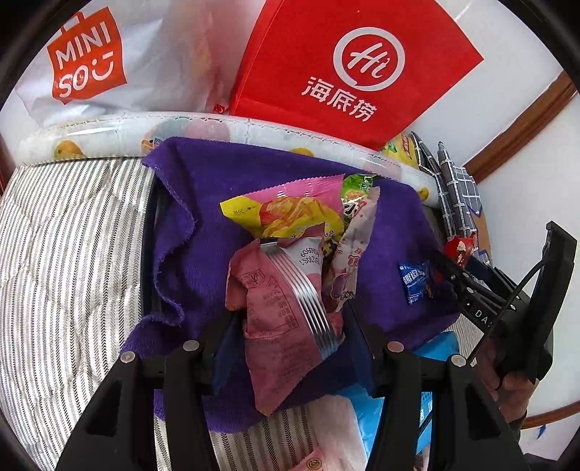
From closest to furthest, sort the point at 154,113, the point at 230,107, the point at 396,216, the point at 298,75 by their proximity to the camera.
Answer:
1. the point at 154,113
2. the point at 298,75
3. the point at 230,107
4. the point at 396,216

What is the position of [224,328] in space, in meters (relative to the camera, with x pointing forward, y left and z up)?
(0.085, 0.029, -0.034)

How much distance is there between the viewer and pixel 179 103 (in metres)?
0.17

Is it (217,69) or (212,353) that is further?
(217,69)

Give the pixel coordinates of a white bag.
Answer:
(109, 62)

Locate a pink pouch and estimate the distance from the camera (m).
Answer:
(283,312), 0.091 m

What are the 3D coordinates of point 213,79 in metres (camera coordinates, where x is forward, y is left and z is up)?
(0.191, 0.093, 0.191)

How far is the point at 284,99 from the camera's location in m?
0.21

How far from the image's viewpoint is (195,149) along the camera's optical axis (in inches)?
6.50

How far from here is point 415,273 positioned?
238 mm

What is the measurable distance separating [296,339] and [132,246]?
14.1 centimetres

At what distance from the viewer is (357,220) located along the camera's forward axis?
4.94 inches

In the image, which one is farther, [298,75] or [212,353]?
[298,75]

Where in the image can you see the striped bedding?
(65, 254)

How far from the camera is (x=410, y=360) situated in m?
0.06

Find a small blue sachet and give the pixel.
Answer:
(413, 281)

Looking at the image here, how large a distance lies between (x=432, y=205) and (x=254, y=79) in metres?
0.38

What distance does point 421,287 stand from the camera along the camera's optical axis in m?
0.23

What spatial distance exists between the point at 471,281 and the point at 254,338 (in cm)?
18.0

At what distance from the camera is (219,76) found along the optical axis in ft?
0.67

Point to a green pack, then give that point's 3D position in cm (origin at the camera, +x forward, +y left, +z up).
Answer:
(357, 187), at (21.1, -6.2, 5.9)

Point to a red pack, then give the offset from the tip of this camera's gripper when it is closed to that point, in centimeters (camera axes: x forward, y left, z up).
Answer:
(459, 248), offset (4.5, -16.1, 3.2)

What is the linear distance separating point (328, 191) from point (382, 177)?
0.515 feet
